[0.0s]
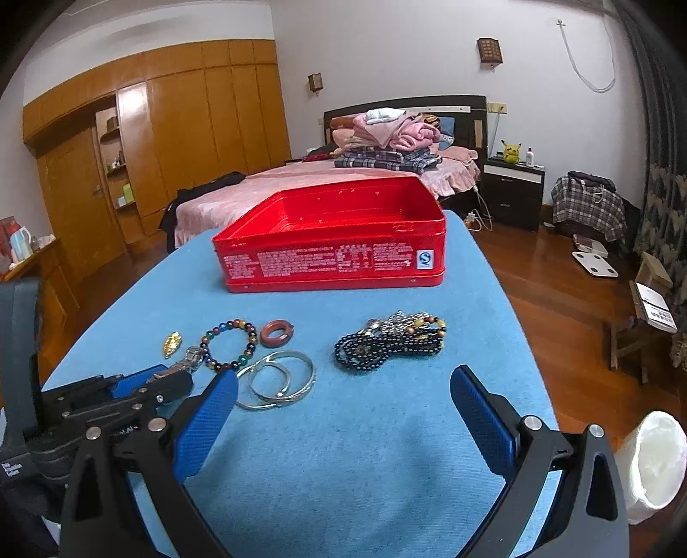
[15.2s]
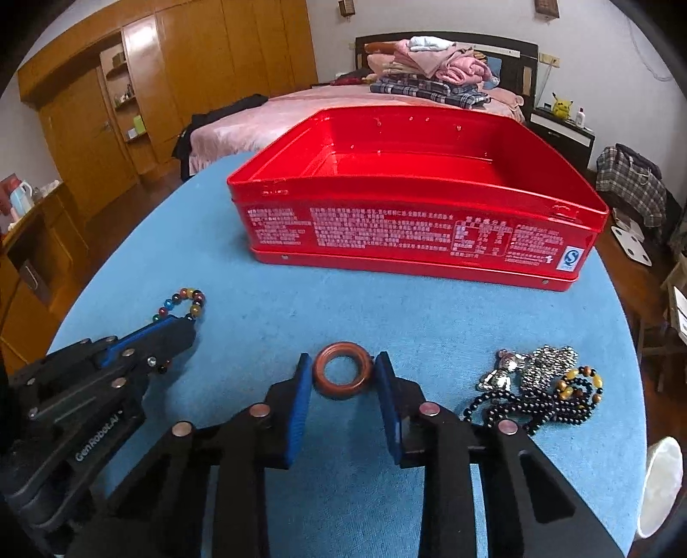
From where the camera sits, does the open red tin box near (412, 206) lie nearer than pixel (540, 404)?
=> Nope
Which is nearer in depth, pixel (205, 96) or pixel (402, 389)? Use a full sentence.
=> Of pixel (205, 96) and pixel (402, 389), the shallower in depth is pixel (402, 389).
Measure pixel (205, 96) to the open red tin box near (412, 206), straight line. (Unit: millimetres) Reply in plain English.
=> Straight-line distance, pixel (205, 96) to the open red tin box near (412, 206): 3205 mm.
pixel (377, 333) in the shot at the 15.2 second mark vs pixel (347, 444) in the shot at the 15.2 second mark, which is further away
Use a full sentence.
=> Of pixel (377, 333) in the shot at the 15.2 second mark and pixel (347, 444) in the shot at the 15.2 second mark, the more distant from the viewpoint is pixel (377, 333) in the shot at the 15.2 second mark.
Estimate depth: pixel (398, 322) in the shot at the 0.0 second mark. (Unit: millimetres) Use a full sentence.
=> In camera coordinates, pixel (398, 322) in the shot at the 0.0 second mark has a depth of 196 mm.
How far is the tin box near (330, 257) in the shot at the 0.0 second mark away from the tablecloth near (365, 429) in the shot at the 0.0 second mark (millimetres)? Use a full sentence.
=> As the crow flies, the tin box near (330, 257) in the shot at the 0.0 second mark to the tablecloth near (365, 429) in the shot at the 0.0 second mark is 155 mm.
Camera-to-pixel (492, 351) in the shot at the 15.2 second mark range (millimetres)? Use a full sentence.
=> The distance from the camera to pixel (492, 351) in the shot at the 15.2 second mark is 121 mm.
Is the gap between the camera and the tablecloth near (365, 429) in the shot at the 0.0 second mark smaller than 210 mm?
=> Yep
